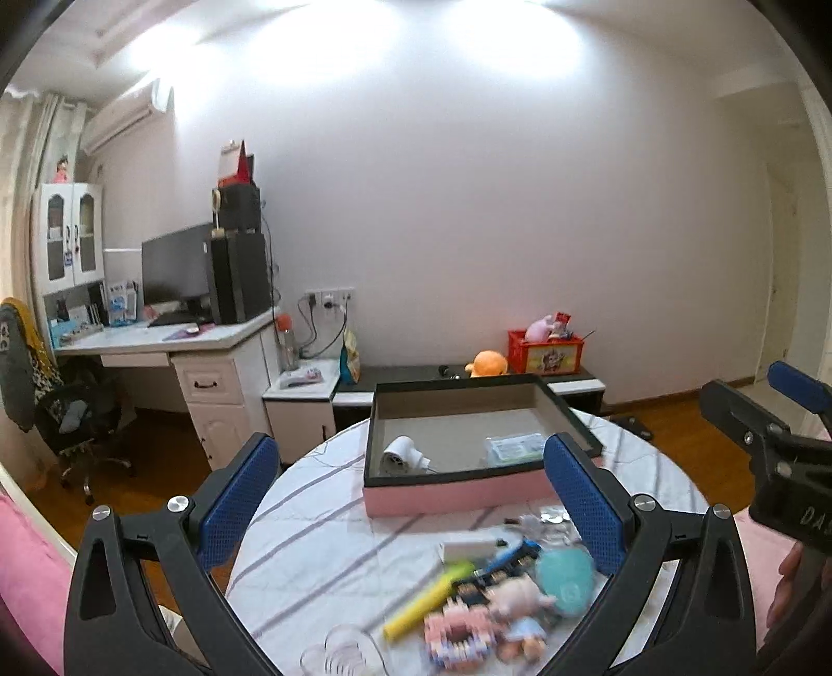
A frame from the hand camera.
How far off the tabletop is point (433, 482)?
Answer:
45 millimeters
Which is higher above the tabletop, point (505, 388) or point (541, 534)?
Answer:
point (505, 388)
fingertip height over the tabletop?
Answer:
203 millimeters
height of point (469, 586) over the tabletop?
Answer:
25 millimeters
